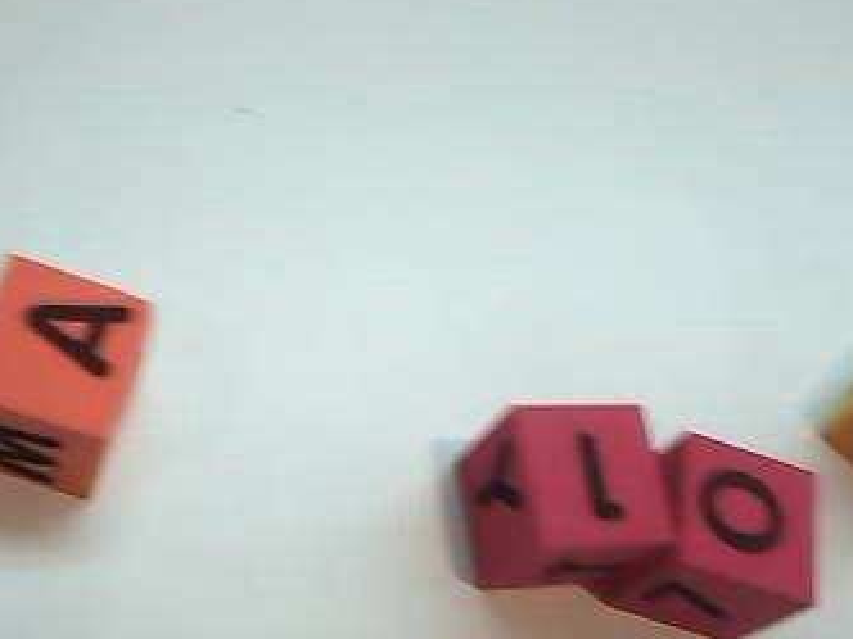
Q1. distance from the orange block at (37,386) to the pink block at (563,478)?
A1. ~169 mm.

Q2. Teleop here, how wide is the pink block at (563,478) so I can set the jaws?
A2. ~68 mm.

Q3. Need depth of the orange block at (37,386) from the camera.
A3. ~345 mm.

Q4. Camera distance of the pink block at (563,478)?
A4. ~379 mm.

